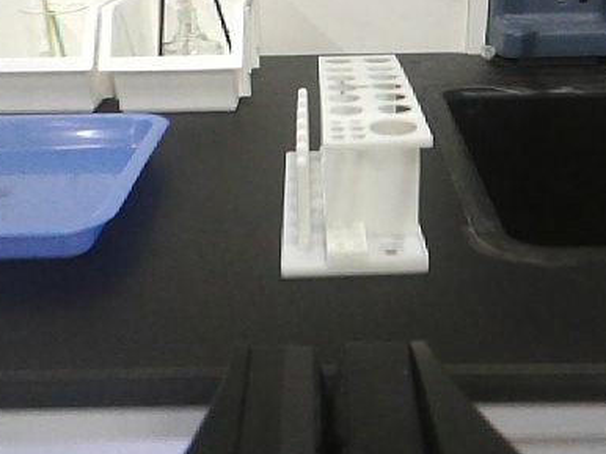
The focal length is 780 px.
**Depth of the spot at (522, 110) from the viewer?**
89.1 cm

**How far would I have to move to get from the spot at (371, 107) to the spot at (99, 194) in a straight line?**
25.4 cm

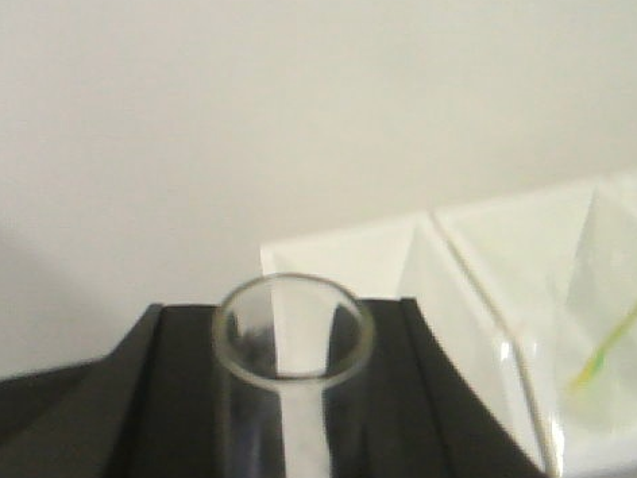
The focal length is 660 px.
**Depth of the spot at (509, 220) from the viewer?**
60.0 cm

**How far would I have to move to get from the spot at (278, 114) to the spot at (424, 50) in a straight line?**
14.4 cm

